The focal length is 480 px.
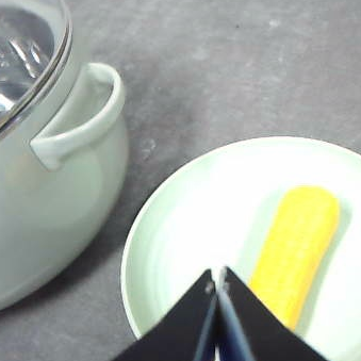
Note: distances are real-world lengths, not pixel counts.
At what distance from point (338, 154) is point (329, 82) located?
11.3cm

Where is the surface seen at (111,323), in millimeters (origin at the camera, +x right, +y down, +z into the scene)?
(-47, 97, 329)

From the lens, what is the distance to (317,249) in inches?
11.55

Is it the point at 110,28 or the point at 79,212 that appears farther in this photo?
the point at 110,28

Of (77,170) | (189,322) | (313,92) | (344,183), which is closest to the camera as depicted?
(189,322)

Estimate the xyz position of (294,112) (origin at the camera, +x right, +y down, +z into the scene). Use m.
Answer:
(0.100, -0.060, 0.418)

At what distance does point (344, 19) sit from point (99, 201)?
1.064ft

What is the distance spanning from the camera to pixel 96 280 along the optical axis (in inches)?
13.89

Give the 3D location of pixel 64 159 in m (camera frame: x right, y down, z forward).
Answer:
(-0.068, -0.013, 0.290)

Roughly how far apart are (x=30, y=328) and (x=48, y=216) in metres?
0.092

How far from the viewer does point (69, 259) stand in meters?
0.336

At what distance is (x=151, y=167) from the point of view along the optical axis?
413 mm

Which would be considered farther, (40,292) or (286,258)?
(40,292)

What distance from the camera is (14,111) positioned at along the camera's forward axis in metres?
0.269

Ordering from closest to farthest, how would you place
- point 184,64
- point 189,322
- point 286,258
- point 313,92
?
point 189,322 < point 286,258 < point 313,92 < point 184,64

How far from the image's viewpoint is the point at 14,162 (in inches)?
10.69

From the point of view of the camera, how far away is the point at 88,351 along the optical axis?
319 mm

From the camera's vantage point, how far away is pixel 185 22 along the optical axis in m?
0.543

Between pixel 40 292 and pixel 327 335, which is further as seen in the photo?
pixel 40 292

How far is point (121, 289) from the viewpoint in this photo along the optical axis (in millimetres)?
312

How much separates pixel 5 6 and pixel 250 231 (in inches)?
10.17

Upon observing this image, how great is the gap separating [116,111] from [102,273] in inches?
5.18

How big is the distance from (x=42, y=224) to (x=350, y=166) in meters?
0.215
